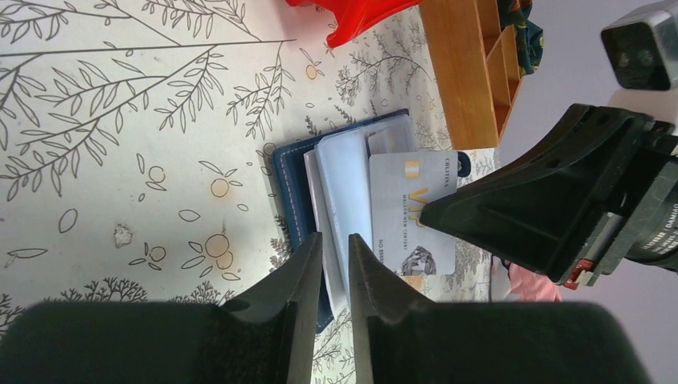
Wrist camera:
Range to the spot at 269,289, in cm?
approx. 8.5 cm
